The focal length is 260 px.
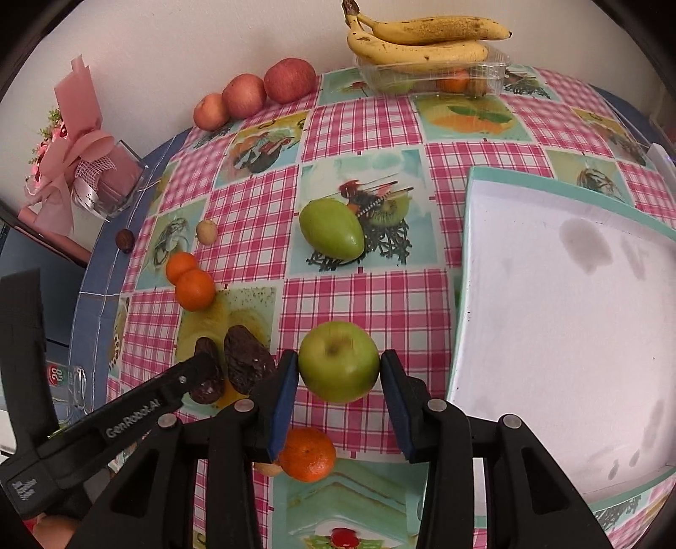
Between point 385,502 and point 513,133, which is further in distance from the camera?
point 513,133

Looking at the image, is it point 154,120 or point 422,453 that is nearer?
point 422,453

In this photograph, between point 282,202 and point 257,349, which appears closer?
point 257,349

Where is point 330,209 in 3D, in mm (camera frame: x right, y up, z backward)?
(-5, 56, -173)

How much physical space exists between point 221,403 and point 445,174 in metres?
0.268

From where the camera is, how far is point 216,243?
0.246 metres

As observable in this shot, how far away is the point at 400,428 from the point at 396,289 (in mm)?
111

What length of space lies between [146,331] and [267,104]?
0.381 m

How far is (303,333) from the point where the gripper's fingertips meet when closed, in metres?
0.061

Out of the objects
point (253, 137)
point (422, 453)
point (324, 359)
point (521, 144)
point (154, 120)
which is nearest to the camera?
point (422, 453)

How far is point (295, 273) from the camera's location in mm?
204

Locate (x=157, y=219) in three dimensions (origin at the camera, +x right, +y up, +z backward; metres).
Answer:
(-0.269, 0.107, -0.311)

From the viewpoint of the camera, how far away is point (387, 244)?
0.188m

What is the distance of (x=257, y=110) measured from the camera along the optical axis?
323mm

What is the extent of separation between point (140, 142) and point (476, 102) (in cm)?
70.9

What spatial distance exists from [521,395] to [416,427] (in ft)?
0.357

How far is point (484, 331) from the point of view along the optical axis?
145mm

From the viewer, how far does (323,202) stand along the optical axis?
17.7cm

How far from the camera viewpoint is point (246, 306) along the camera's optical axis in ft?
0.681

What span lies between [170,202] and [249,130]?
155 mm

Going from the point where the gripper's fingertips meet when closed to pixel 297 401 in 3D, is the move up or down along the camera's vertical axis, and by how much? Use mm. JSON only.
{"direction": "down", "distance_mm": 41}

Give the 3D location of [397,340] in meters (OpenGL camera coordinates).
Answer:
(0.039, -0.033, -0.163)

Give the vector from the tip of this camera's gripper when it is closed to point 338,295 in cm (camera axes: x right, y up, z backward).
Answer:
(0.0, 3.3, -5.7)

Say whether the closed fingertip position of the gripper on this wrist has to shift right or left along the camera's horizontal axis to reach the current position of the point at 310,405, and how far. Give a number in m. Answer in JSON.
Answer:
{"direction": "left", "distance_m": 0.019}

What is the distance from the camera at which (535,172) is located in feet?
0.534

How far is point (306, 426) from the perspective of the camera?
0.161m

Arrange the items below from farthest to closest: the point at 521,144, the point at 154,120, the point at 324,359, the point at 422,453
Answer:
the point at 154,120 → the point at 521,144 → the point at 324,359 → the point at 422,453
